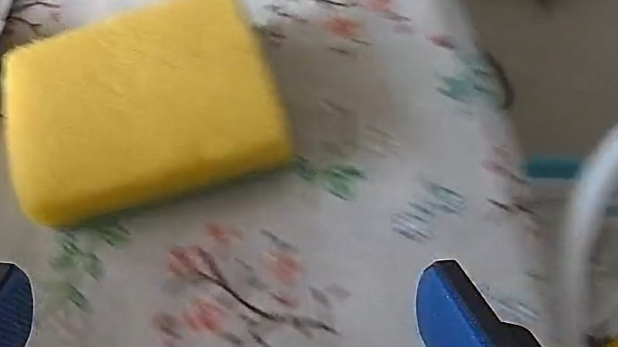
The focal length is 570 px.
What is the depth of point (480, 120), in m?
0.19
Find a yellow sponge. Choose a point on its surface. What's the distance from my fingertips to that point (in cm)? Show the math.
Where the fingertips would meet: pixel (230, 275), depth: about 12.9 cm
Yellow sponge: pixel (153, 104), depth: about 17.2 cm
Forward = object depth - fingertip depth = 17.2 - 12.9 = 4.3 cm
Right of the fingertips: about -2.3 cm
Down from the fingertips: about -4.1 cm
Straight-line distance = sqrt(forward^2 + right^2 + down^2) = sqrt(4.3^2 + (-2.3)^2 + (-4.1)^2) = 6.4 cm
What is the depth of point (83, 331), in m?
0.17
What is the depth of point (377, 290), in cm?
16.8
